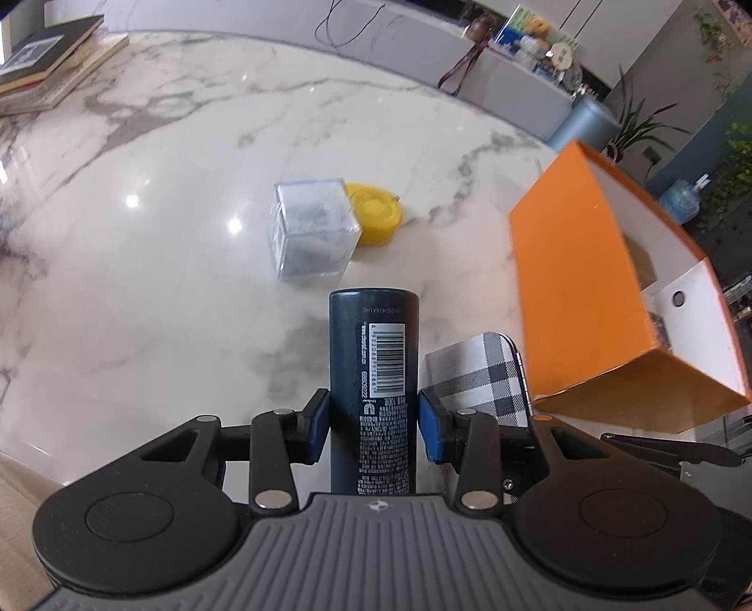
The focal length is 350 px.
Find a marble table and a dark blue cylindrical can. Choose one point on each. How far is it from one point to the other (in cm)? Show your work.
Marble table: at (141, 282), depth: about 18.7 cm
Dark blue cylindrical can: at (374, 357), depth: about 13.6 cm
Difference in the image plane: about 15.4 cm
Depth difference = 18.7 - 13.6 = 5.1 cm
Distance = sqrt(difference in the image plane^2 + depth difference^2) = sqrt(15.4^2 + 5.1^2) = 16.2 cm
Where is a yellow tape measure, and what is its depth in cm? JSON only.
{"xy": [379, 219], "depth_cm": 24.7}
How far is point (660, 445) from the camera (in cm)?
12.6
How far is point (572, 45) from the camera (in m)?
1.21
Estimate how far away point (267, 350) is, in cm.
19.7
